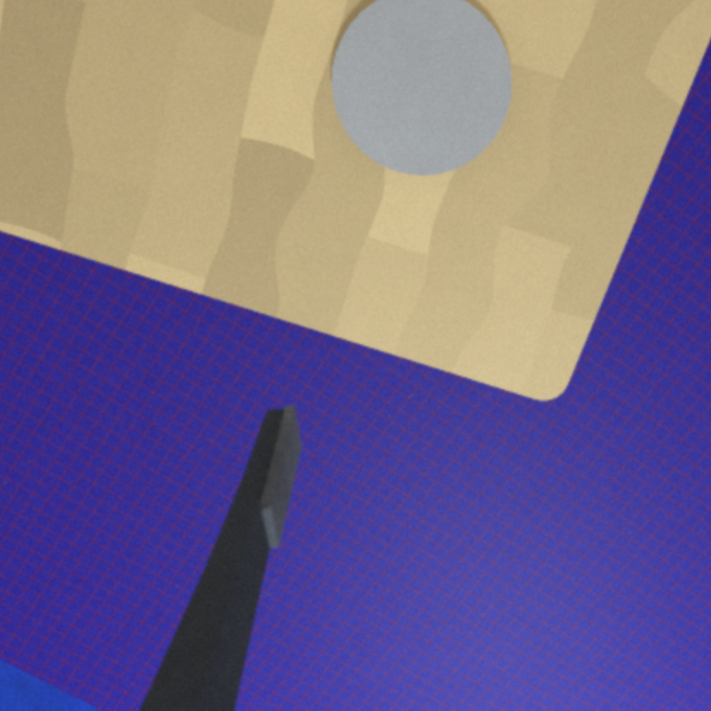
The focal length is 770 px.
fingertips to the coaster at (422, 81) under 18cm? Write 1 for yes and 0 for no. 0
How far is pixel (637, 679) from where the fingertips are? 42.4cm
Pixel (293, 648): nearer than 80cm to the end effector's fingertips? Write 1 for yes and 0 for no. 1
